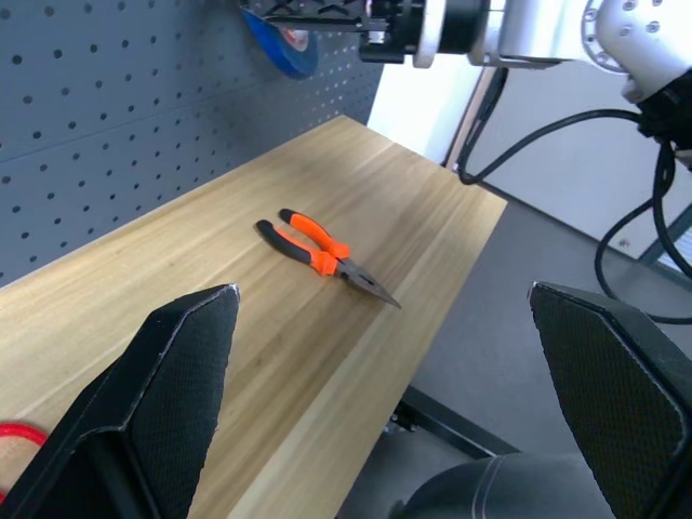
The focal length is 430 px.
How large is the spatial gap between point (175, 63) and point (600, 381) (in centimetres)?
38.3

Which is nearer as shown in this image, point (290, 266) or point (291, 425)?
point (291, 425)

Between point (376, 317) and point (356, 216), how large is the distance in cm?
14.1

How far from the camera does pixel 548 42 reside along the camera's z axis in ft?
0.790

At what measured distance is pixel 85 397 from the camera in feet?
0.202

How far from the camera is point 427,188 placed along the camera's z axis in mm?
576

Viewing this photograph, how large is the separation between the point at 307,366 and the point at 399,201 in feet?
0.902

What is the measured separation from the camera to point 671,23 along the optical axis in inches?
8.74

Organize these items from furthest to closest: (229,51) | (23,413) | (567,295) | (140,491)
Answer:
(229,51), (23,413), (567,295), (140,491)

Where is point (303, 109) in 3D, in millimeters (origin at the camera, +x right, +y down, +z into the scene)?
(-56, -208, 586)

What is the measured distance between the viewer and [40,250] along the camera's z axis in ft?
1.123

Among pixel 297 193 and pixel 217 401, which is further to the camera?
pixel 297 193

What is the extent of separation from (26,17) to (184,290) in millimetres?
204

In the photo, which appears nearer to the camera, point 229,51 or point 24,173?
point 24,173

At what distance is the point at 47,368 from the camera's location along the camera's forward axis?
0.280 metres

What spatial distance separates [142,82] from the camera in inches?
13.24

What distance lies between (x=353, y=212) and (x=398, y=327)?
160mm

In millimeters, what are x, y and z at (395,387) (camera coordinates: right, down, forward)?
(41, 102, 341)

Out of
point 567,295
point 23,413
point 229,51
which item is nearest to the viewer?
point 567,295

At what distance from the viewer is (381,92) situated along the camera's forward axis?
761 millimetres

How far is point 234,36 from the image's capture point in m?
0.389

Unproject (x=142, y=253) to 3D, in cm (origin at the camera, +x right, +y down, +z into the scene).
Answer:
(-17.2, -0.6, 36.3)
